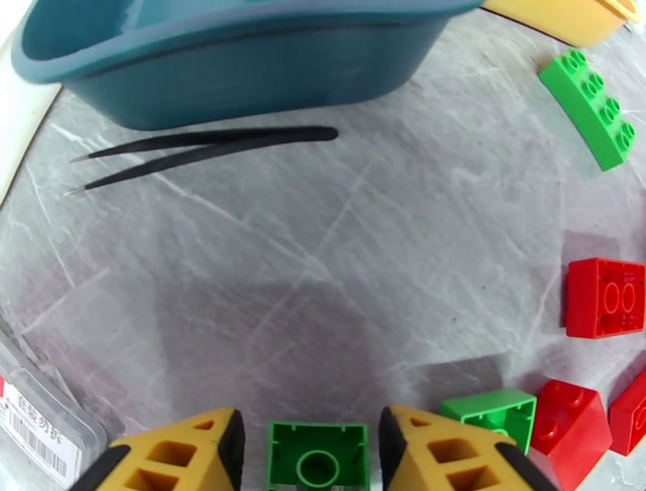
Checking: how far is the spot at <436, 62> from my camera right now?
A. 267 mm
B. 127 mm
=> B
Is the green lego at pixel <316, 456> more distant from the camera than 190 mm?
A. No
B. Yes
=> A
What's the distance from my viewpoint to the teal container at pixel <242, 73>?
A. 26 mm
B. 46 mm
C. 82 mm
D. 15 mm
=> C
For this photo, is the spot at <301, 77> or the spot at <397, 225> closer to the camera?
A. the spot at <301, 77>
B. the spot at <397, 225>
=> A
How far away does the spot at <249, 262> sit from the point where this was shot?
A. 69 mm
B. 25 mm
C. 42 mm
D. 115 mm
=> D
